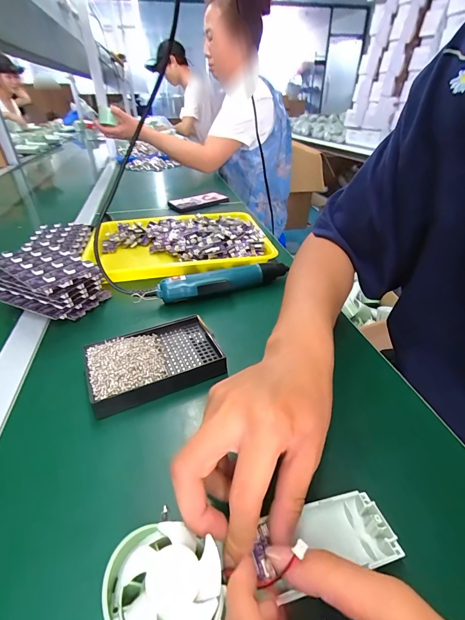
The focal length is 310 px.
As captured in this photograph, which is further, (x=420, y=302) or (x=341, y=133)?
(x=341, y=133)

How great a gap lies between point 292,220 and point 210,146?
2.786 feet

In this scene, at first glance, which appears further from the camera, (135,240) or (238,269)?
(135,240)

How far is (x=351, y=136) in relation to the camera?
1.611m

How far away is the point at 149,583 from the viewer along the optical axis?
6.00 inches

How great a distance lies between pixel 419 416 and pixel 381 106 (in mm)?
1579

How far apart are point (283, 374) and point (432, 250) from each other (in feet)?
0.664

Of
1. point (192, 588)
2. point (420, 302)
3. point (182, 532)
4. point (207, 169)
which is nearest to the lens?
point (192, 588)

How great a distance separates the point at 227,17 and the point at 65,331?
1224 mm

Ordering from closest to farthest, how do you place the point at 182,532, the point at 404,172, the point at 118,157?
the point at 182,532 < the point at 404,172 < the point at 118,157

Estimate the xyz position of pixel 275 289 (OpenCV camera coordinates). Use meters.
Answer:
(0.069, -0.034, 0.501)

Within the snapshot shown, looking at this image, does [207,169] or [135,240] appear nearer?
[135,240]

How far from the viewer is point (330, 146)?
1.595 metres

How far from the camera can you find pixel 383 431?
12.92 inches

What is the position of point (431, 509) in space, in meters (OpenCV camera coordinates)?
(0.175, 0.176, 0.274)

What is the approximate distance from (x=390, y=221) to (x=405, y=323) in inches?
4.77

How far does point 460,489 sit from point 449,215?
0.239 metres

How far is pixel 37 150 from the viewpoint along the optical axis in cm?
169.8

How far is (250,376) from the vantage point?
22.7 centimetres

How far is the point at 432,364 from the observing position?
0.348 m

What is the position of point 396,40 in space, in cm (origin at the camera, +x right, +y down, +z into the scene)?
(68.5, -112.4, 129.6)

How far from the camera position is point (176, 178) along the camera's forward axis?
1.209 m

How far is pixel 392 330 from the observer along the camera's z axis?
0.388 m
